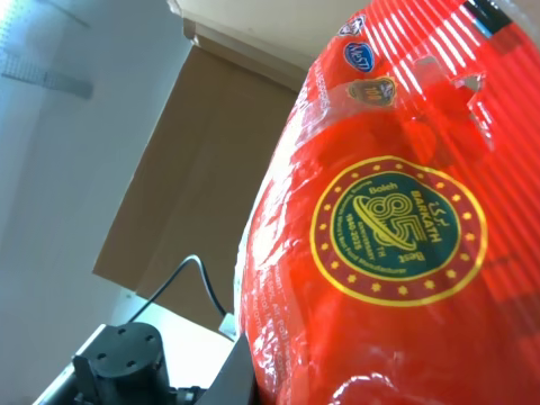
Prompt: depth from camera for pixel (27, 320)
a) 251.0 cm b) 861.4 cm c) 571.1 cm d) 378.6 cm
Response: a

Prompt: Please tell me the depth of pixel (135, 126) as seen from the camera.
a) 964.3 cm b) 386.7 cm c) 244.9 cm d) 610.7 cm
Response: c

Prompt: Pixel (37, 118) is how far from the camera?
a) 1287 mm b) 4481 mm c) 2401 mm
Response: c

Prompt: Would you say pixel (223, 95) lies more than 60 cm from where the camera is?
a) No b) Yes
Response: b

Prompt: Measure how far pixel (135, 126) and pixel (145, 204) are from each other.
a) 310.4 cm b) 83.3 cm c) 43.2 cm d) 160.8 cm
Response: d

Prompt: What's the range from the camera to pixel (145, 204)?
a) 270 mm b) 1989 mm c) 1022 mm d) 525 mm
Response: c

